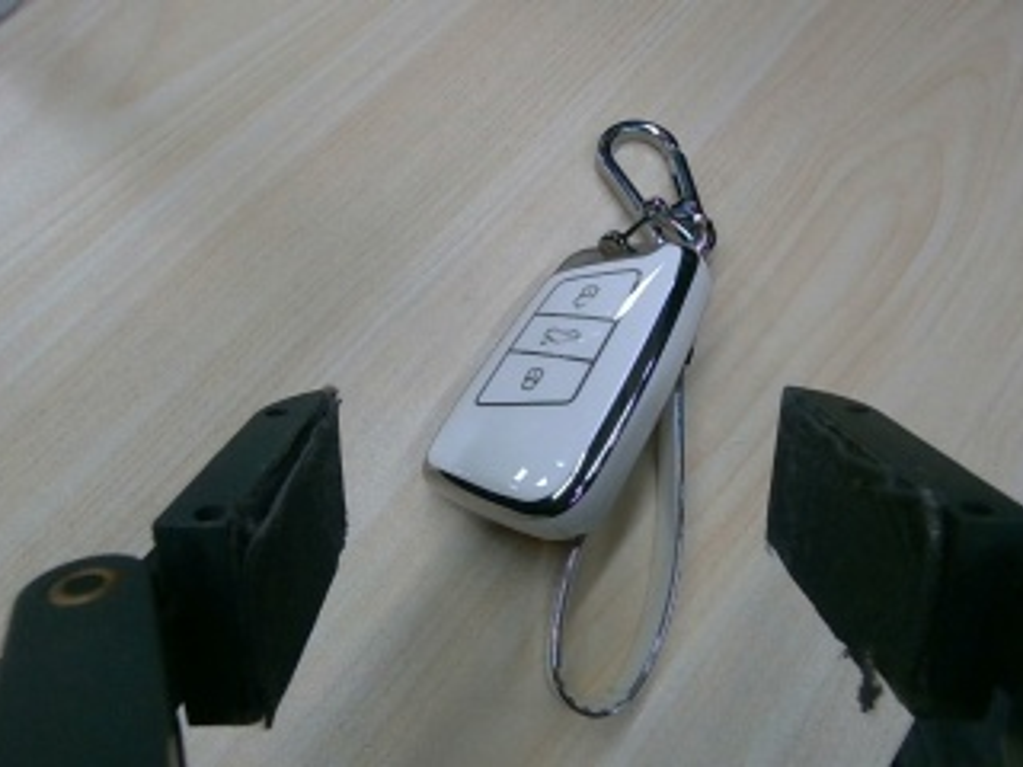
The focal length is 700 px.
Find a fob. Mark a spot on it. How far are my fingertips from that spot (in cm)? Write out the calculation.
Where the fingertips would meet: at (564, 429), depth: about 11.4 cm
Fob: at (570, 385), depth: about 13.5 cm
Forward = object depth - fingertip depth = 13.5 - 11.4 = 2.1 cm
Right of the fingertips: about 0.3 cm
Down from the fingertips: about -0.7 cm
Distance = sqrt(forward^2 + right^2 + down^2) = sqrt(2.1^2 + 0.3^2 + (-0.7)^2) = 2.2 cm
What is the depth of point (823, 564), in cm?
8.7
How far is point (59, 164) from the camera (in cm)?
18.0
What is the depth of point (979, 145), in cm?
18.9
